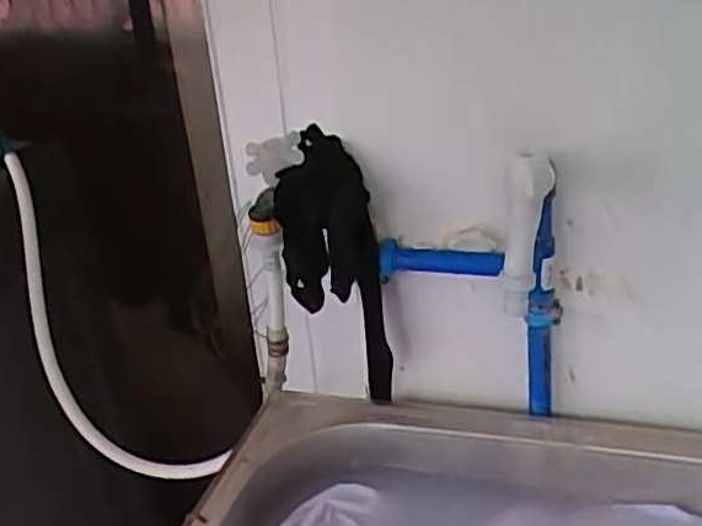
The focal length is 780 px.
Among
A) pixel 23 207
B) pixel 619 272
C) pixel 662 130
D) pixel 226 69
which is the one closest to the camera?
pixel 619 272

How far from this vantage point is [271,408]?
0.770 m

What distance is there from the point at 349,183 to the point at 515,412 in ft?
0.850

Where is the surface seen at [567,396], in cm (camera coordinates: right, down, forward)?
(19.6, 12.1, 71.6)

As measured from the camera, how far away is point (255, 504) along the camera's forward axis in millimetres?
678

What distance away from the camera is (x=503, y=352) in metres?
0.723

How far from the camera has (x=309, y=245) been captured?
0.694 m

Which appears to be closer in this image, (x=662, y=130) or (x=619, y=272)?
(x=619, y=272)

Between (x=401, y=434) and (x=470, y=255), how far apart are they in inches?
7.02

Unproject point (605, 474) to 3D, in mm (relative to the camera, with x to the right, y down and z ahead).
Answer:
(219, 182, 679)

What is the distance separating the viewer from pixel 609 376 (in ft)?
2.305

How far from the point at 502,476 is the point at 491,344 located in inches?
4.66

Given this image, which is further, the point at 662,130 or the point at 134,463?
the point at 134,463

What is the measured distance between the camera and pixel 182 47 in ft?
5.732

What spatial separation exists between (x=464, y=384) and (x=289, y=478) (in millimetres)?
191

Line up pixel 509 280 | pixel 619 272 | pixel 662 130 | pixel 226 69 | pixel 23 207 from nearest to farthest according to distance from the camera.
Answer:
pixel 509 280 → pixel 619 272 → pixel 662 130 → pixel 23 207 → pixel 226 69

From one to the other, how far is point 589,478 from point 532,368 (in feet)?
0.346

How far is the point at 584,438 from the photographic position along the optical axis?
2.254 ft

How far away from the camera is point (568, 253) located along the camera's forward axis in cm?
65.8

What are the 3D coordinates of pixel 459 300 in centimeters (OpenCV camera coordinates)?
(9.7, 3.3, 70.2)

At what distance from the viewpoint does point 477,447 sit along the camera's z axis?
0.704m

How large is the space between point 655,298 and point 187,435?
83.7 centimetres

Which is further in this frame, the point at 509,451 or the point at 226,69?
the point at 226,69
